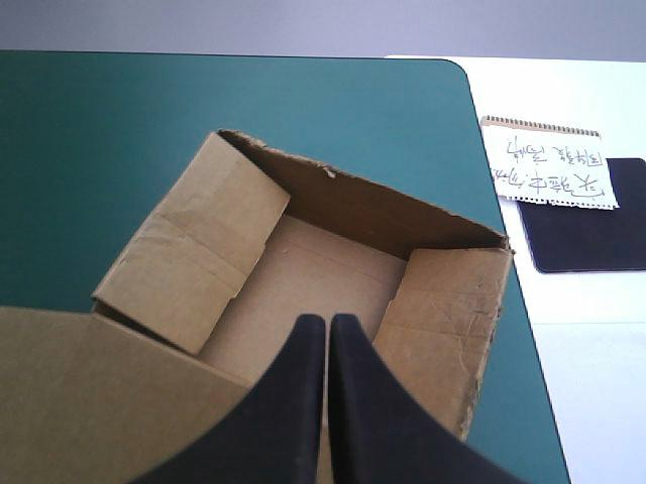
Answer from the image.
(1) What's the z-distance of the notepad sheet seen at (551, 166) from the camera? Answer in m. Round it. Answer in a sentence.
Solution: Looking through the camera, the notepad sheet seen at (551, 166) is about 0.66 metres away.
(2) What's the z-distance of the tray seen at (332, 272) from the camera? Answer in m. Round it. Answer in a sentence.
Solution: Looking through the camera, the tray seen at (332, 272) is about 0.51 metres away.
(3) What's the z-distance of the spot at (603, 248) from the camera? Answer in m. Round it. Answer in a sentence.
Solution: Looking through the camera, the spot at (603, 248) is about 0.61 metres away.
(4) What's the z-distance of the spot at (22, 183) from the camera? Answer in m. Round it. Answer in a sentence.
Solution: Looking through the camera, the spot at (22, 183) is about 0.53 metres away.
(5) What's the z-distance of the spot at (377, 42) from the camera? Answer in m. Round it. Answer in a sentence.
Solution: Looking through the camera, the spot at (377, 42) is about 0.68 metres away.
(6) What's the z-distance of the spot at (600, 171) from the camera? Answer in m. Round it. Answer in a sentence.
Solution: Looking through the camera, the spot at (600, 171) is about 0.66 metres away.
